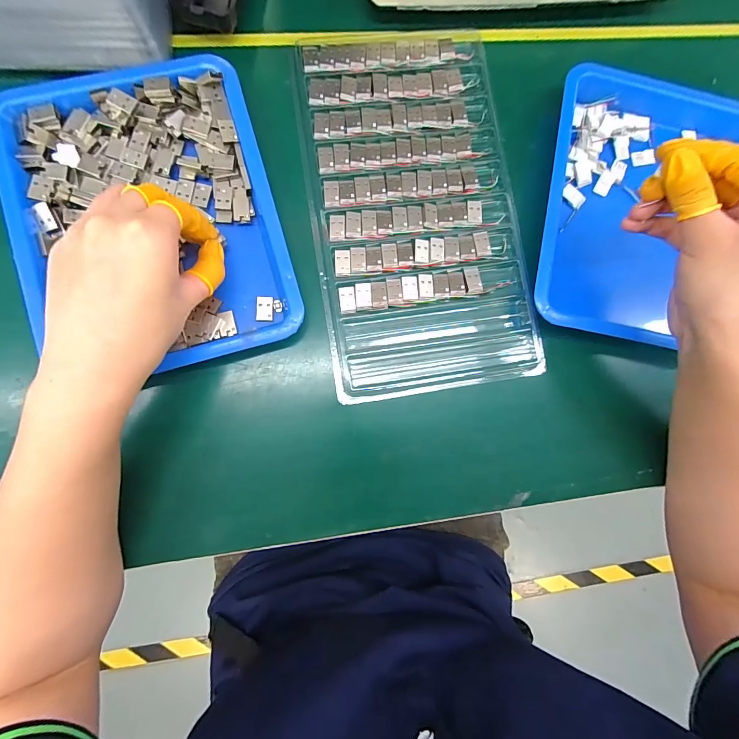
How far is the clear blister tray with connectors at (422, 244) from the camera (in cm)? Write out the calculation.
Opposite edges: (391, 42), (443, 390)
True size ≈ 27.9 cm
Apparent size = √((443 - 391)² + (390 - 42)²) = 352 px
Focal length ≈ 370 px
Distance = focal length × true size / apparent size = 370 × 27.9 / 352 = 29.3 cm
